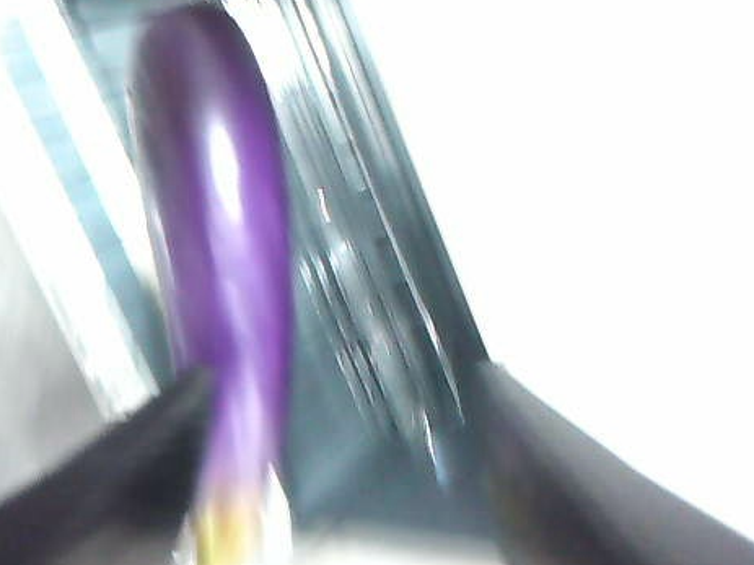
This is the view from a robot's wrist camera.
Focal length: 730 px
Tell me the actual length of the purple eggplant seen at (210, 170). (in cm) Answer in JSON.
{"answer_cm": 11.9}
